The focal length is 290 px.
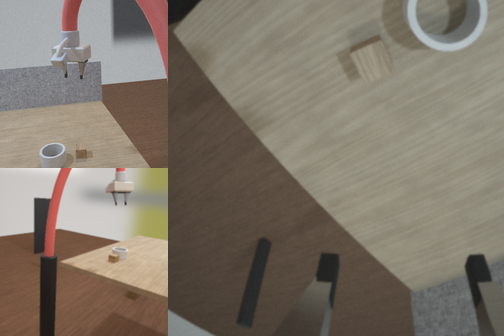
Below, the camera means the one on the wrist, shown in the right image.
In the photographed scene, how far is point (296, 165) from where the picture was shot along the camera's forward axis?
471 mm

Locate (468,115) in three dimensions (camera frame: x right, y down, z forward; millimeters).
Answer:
(195, -76, 387)

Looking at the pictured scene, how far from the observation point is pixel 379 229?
21.79 inches

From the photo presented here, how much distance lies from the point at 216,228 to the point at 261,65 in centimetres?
199.7

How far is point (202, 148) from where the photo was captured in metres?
1.614

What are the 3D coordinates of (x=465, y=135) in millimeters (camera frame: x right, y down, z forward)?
(199, -48, 408)

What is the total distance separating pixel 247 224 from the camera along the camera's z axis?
2002 mm

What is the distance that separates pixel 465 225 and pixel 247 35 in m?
0.519

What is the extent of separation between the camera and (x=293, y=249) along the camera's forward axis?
2136 mm

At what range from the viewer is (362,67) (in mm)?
324

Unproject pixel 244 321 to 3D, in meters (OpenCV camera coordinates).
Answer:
(-0.579, 0.943, 1.547)

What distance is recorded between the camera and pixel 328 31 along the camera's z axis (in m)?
0.335

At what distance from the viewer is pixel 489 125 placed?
0.394 metres

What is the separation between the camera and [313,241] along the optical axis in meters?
2.046
